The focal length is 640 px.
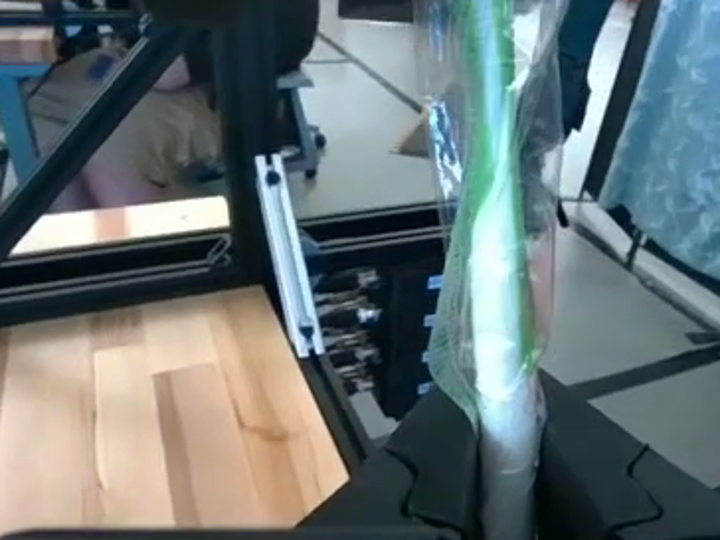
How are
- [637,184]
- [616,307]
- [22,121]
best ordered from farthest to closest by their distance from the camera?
[637,184], [616,307], [22,121]

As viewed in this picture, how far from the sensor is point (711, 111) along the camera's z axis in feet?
6.48

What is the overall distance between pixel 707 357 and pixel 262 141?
1.75 m

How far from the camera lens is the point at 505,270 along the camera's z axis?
0.09 meters

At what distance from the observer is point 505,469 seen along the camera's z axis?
0.08 m

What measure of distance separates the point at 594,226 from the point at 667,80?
0.62 metres

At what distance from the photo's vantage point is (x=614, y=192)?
2440 mm

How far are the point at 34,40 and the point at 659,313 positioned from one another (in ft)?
6.02

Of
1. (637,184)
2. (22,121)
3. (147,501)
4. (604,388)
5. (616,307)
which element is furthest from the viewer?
(637,184)

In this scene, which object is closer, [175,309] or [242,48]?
[242,48]

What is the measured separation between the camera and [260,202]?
50.2 centimetres

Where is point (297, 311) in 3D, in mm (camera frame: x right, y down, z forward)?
(-44, 30, 471)

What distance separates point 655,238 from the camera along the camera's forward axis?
2260 millimetres

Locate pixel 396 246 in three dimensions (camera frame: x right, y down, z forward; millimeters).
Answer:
(34, -21, 572)

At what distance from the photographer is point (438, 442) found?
7.6 centimetres

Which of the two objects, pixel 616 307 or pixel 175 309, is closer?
pixel 175 309

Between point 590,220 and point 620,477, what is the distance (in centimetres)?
265.8

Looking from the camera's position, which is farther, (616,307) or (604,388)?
(616,307)

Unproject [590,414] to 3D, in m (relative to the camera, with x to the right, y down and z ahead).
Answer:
(0.030, 0.019, 0.081)

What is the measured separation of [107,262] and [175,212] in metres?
0.12

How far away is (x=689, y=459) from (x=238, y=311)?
4.425ft

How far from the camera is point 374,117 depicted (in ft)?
11.47

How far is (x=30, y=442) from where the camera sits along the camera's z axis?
0.39 meters
